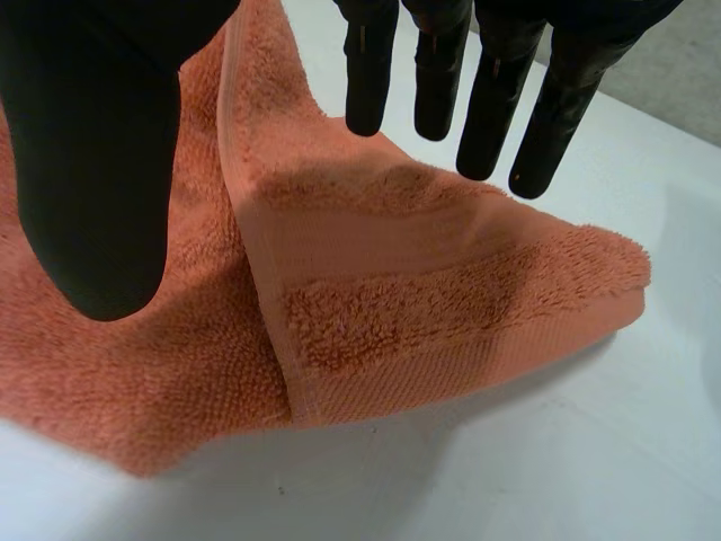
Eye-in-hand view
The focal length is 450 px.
The surface at [380, 444] is at a depth of 0.150 m.
Along the optical axis, the surface at [688, 104] is offset behind the surface at [551, 431] by 0.372 m.
The depth at the surface at [571, 177] is 0.345 m.
Straight-line distance, the surface at [371, 457] to the surface at [380, 444]: 0.006 m.
